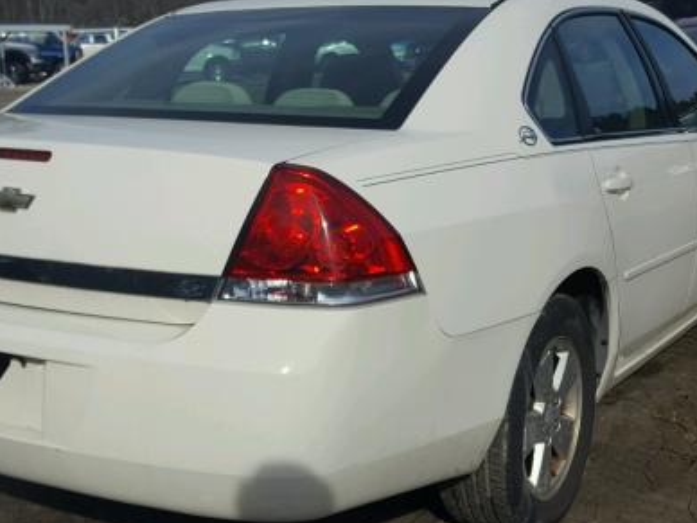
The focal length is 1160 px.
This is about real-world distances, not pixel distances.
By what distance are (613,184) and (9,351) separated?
6.12ft

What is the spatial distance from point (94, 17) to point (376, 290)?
6976 cm

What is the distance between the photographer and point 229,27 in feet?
12.9

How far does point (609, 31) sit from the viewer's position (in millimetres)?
4194

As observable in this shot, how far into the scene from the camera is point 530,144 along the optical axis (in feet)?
10.6

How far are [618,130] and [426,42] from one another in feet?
2.73

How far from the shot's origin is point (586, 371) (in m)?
3.53

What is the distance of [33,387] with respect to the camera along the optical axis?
2.74 metres

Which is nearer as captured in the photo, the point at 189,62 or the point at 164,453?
the point at 164,453

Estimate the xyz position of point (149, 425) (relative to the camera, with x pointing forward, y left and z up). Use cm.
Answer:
(260, 45, -37)

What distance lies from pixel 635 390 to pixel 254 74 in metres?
2.22

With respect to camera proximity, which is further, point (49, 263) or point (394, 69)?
point (394, 69)

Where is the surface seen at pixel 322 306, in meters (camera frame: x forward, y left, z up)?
(2.53, 0.06, -0.10)

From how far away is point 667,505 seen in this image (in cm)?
367

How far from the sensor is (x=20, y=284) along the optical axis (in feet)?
9.18

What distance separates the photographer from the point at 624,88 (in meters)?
4.07

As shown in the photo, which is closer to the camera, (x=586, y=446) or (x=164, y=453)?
(x=164, y=453)

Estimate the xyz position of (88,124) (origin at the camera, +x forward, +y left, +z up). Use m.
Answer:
(3.15, 0.71, 0.37)

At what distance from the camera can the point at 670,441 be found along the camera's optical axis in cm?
427

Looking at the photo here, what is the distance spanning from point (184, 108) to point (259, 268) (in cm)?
102

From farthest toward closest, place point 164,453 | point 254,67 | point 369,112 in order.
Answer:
point 254,67 → point 369,112 → point 164,453

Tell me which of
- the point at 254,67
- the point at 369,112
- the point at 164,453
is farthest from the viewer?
the point at 254,67

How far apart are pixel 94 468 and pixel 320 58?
1487 millimetres
